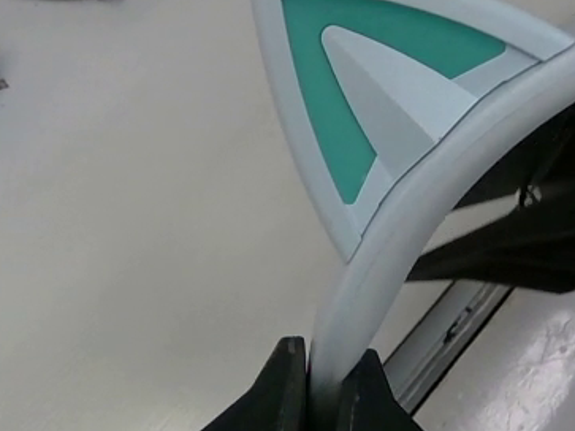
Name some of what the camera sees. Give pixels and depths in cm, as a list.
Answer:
- cat ear (380, 75): 10.8 cm

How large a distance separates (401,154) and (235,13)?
0.507 m

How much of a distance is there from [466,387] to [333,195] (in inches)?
15.56

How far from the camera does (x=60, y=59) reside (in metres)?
0.554

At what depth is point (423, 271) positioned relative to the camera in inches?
10.01

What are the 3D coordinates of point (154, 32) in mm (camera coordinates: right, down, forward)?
(-112, -155, 570)

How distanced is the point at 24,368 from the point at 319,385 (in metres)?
0.391

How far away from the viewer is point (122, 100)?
0.542 meters

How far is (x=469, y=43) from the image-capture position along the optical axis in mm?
105

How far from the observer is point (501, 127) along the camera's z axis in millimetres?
105

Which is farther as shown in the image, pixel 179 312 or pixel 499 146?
pixel 179 312

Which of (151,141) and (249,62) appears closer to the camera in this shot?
(151,141)

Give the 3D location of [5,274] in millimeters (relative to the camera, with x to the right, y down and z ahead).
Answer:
(-206, 45, 479)

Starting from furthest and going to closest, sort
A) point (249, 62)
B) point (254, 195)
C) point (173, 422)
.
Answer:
point (249, 62) > point (254, 195) > point (173, 422)

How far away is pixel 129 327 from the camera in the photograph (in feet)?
1.538

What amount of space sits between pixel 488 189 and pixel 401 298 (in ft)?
0.774

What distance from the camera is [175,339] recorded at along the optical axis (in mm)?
467

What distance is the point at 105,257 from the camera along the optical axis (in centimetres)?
48.9
